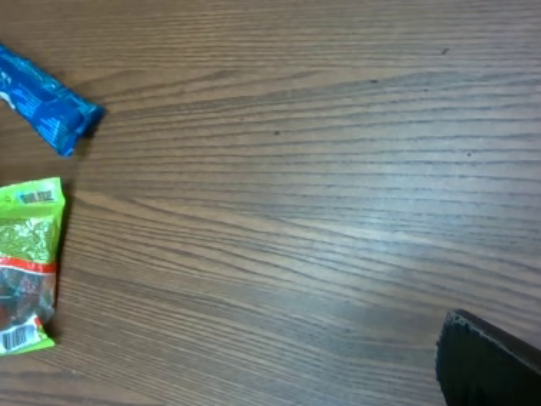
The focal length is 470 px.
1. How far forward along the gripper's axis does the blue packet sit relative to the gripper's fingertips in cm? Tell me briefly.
About 33.6 centimeters, forward only.
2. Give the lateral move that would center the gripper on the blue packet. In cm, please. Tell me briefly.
14.1 centimeters left.
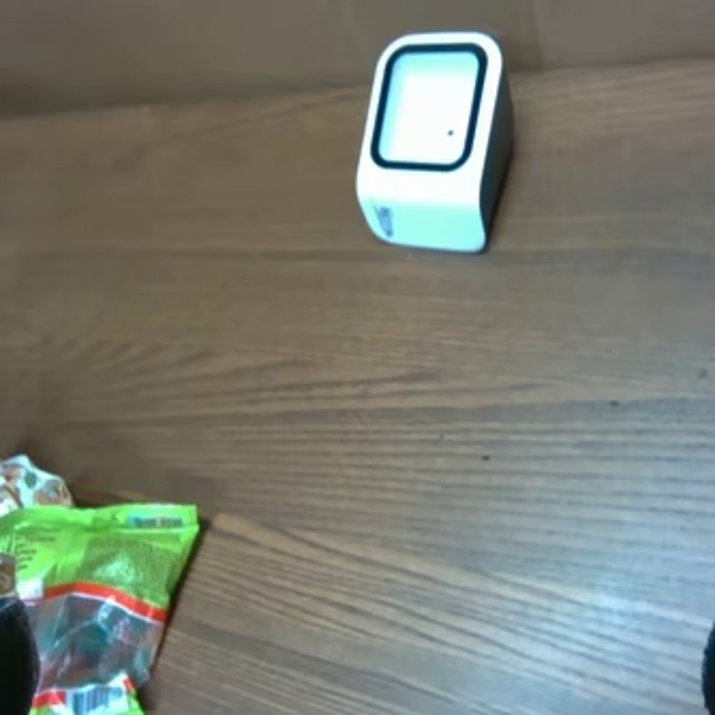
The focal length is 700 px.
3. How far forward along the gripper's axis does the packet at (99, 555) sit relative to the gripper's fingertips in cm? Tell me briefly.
About 30.5 centimeters, forward only.
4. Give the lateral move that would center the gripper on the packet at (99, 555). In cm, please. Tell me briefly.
18.2 centimeters left.
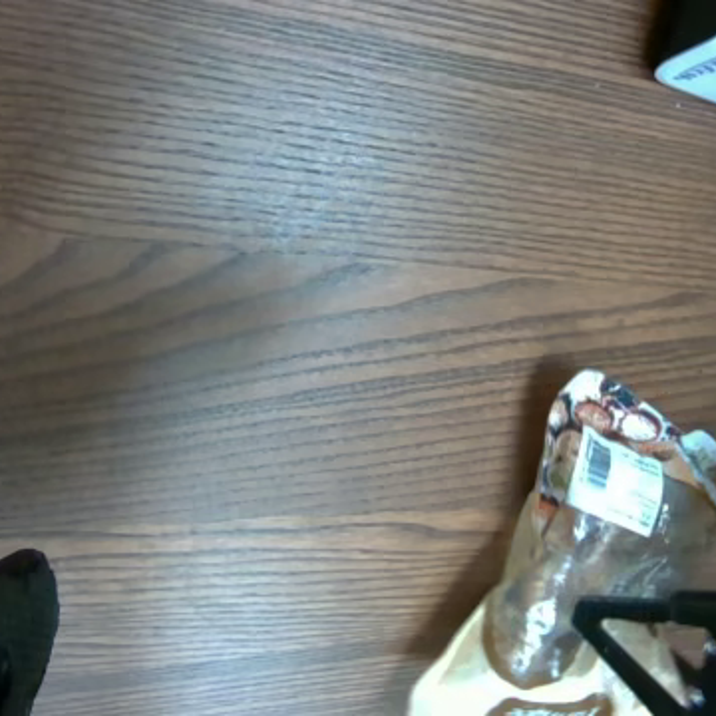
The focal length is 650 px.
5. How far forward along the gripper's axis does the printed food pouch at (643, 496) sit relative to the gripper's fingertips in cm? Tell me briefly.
About 17.5 centimeters, forward only.
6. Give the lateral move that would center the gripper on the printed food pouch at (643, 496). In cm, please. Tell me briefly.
12.1 centimeters right.
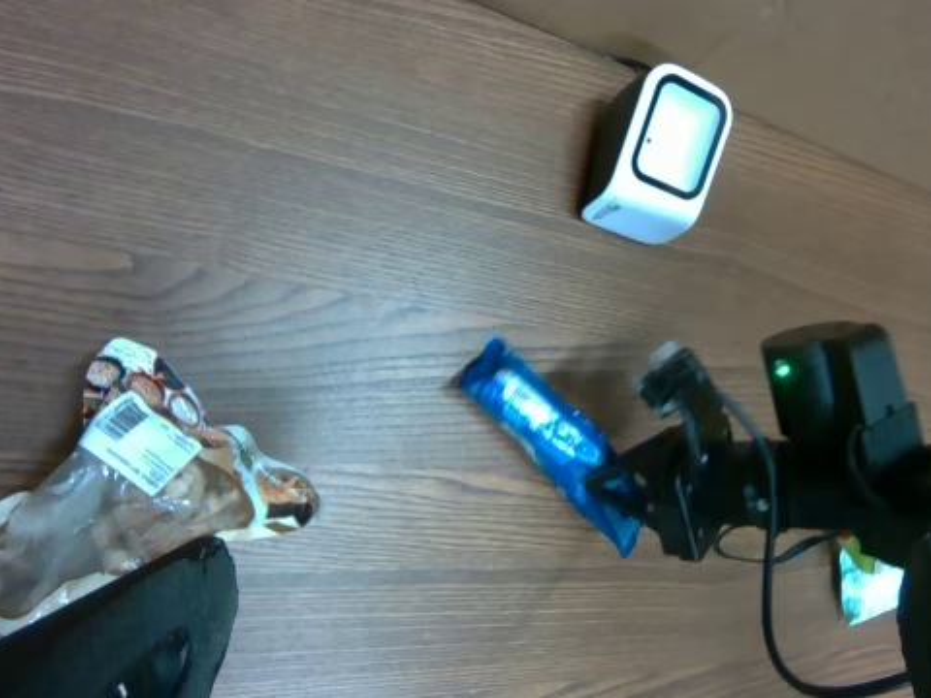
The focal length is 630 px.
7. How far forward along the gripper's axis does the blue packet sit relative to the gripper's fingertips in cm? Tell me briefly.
About 32.1 centimeters, forward only.
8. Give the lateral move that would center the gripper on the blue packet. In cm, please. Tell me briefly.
0.2 centimeters right.
